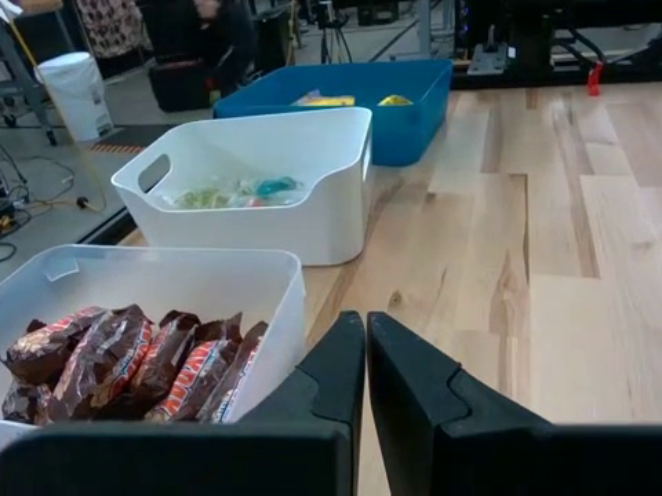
Find the real distance, not the image one, between the spot at pixel (494, 356) and the spot at pixel (64, 81). I need it in cm. Answer in JSON.
Answer: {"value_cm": 409.9}
Camera-to-spot at pixel (214, 473) range, in cm? Answer in JSON.
Answer: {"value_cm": 3.6}
Compute the depth of the spot at pixel (64, 81) in camera coordinates. I need it in cm. Answer in JSON.
Answer: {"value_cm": 344.3}
Work out how far the spot at pixel (494, 356) is from the camera's viewpoint. I need it in cm. Answer in JSON.
Answer: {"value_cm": 25.5}
